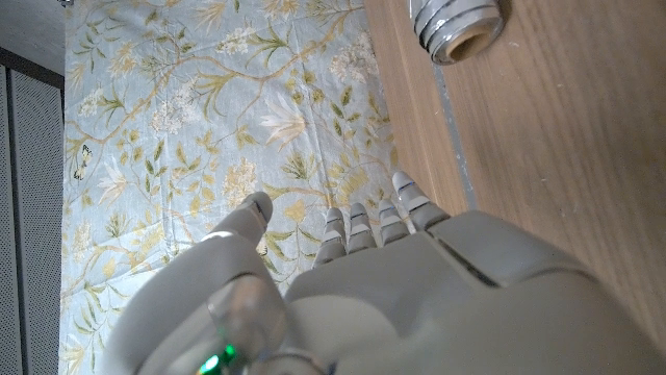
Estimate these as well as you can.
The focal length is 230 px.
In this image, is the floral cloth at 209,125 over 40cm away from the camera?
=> Yep
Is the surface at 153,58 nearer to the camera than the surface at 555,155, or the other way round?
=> The surface at 555,155
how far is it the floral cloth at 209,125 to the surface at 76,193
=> Around 40.9cm
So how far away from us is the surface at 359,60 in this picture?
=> Around 53.8cm
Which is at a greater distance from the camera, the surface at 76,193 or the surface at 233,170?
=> The surface at 76,193
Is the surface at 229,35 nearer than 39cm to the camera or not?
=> Nope
